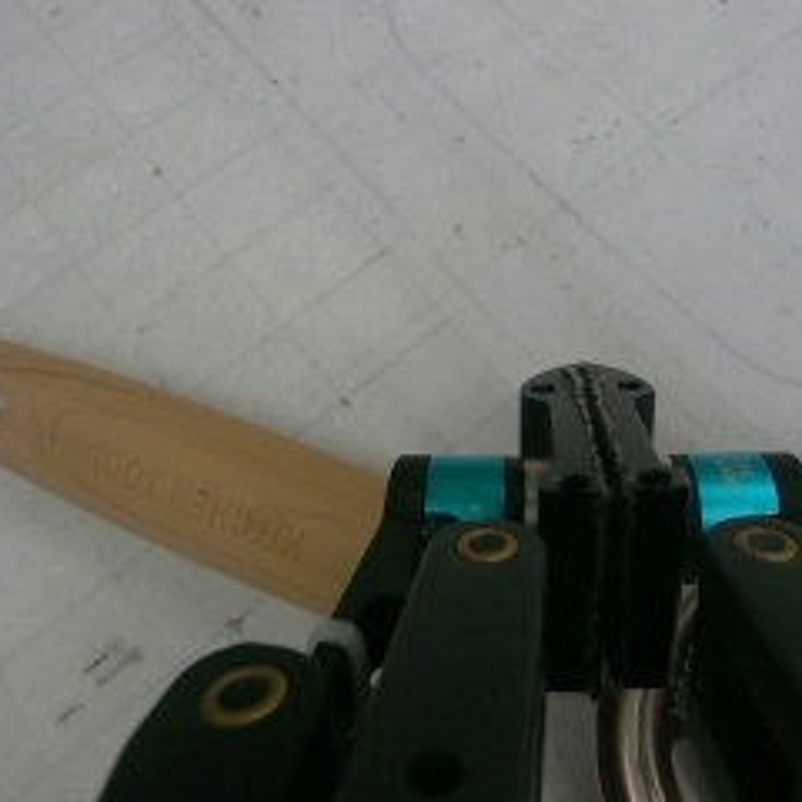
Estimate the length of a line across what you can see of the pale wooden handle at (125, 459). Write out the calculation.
True size ≈ 2.2 cm
Opposite edges: (102, 517), (155, 387)
Apparent size = √((155 − 102)² + (517 − 387)²) = 140 px
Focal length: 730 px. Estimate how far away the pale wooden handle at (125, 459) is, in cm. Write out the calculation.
Distance from the camera = focal length × true size / apparent size = 730 × 2.2 / 140 = 11.5 cm
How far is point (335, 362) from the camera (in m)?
0.131
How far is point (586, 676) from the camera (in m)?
0.075
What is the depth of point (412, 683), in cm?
5.0
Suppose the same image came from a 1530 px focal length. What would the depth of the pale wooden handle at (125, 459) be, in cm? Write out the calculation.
Distance from the camera = focal length × true size / apparent size = 1530 × 2.2 / 140 = 24.0 cm
